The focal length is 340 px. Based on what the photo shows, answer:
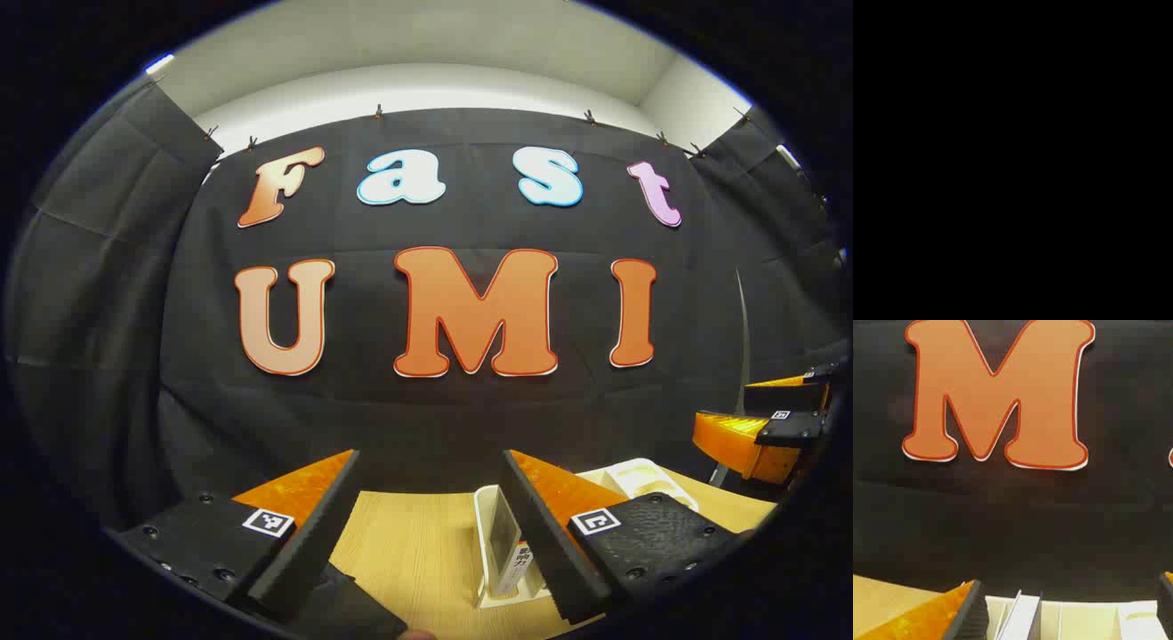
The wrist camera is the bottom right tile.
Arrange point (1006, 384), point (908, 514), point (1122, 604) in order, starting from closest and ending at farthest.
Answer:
point (1122, 604), point (1006, 384), point (908, 514)

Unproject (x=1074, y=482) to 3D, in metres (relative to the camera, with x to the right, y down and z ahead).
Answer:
(0.107, 0.007, 0.578)

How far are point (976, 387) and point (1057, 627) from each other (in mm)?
454

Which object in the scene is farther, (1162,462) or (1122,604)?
(1162,462)

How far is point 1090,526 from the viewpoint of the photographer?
1.990 feet

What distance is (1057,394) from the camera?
1.719 ft

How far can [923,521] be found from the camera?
0.678 metres

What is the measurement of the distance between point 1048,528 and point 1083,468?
5.87 inches

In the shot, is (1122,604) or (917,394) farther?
(917,394)

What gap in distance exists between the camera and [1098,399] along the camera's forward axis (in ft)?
1.697

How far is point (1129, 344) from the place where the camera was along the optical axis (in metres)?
0.478

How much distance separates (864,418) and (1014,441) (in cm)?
32.0

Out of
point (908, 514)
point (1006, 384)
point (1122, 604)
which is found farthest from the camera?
point (908, 514)

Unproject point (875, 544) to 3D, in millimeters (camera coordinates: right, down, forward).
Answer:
(-328, 180, 735)

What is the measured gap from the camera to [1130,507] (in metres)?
0.577

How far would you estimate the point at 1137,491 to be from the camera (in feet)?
1.847

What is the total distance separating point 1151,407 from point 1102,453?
123 millimetres

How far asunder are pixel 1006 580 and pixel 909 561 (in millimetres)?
228

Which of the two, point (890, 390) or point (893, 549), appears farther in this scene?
point (893, 549)

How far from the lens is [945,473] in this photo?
0.623m

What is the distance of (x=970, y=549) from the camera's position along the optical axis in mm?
681

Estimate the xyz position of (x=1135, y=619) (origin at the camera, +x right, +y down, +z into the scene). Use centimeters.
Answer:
(15.5, 21.8, 39.0)

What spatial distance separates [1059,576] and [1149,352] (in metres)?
0.519
